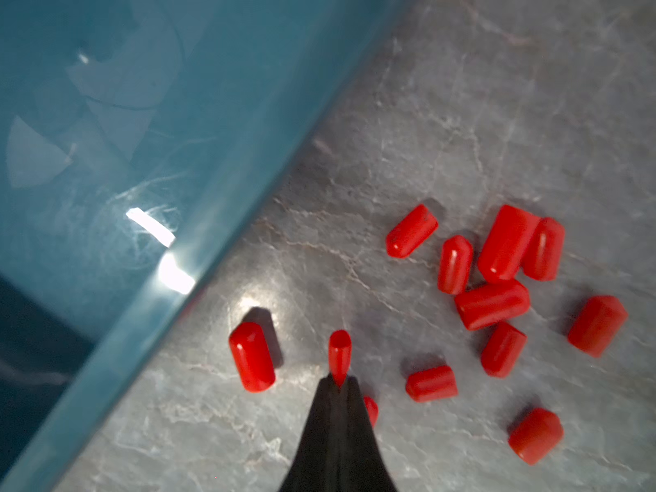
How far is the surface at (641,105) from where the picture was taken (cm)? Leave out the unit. 8.4
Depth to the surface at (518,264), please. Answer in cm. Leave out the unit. 8.7
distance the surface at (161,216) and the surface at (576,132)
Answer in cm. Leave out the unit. 14.1
